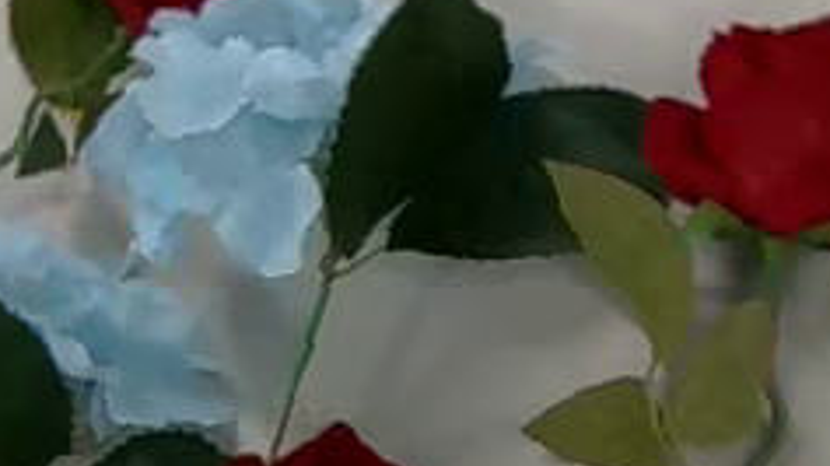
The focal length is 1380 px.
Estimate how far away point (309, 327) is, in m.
0.500
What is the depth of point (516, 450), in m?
0.477
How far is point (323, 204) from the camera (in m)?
0.420
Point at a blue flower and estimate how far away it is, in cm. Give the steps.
Pixel: (124, 352)
Endpoints: (23, 226), (187, 427)
Span in pixels = sqrt((187 - 23)**2 + (427 - 226)**2) = 259 px
Actual span ~ 10.2 cm
Depth = focal length * actual span / span in pixels = 1380 * 10.2 / 259 = 54.3 cm
